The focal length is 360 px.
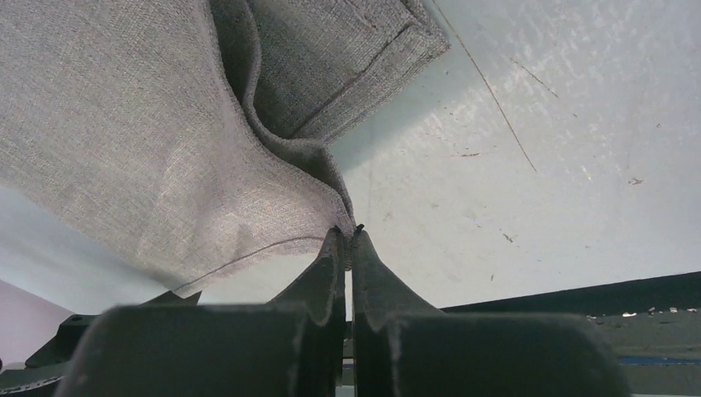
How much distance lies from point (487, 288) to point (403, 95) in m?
0.140

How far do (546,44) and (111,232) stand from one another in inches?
11.40

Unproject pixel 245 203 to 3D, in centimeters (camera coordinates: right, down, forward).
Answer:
(-6.0, 0.3, 19.7)

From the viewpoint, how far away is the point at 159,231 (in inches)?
9.88

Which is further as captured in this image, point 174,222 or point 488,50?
point 174,222

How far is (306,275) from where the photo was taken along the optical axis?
0.321 ft

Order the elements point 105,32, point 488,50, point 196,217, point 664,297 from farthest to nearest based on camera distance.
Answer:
point 196,217 → point 664,297 → point 105,32 → point 488,50

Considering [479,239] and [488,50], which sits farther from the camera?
[479,239]

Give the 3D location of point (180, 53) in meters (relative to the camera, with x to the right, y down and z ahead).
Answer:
(-0.070, -0.059, 0.142)

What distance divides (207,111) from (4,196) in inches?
9.91

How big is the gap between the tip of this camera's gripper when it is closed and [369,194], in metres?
0.037

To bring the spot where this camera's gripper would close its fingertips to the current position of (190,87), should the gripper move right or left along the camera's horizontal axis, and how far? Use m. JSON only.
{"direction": "left", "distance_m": 0.069}

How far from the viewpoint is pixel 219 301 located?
0.339 m

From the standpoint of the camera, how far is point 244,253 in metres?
0.247

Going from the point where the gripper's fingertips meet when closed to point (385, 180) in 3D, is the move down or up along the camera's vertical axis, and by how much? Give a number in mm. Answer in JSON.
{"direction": "up", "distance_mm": 25}

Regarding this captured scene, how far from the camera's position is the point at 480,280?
213mm

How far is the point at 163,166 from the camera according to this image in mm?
201

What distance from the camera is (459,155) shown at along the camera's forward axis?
0.149 m

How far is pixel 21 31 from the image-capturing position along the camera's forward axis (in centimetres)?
15.4

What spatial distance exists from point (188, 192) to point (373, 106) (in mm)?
136

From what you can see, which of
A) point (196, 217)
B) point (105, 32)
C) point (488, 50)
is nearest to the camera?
point (488, 50)

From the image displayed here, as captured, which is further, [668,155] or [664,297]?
[664,297]

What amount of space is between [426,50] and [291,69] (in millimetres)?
51

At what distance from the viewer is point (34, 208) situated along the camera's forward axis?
0.289 metres

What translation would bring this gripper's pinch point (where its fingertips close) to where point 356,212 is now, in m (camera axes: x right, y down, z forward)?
(0.003, -0.010, 0.044)

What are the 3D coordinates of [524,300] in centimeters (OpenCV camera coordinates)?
(10.5, 6.3, 21.8)

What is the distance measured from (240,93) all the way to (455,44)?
8.1cm
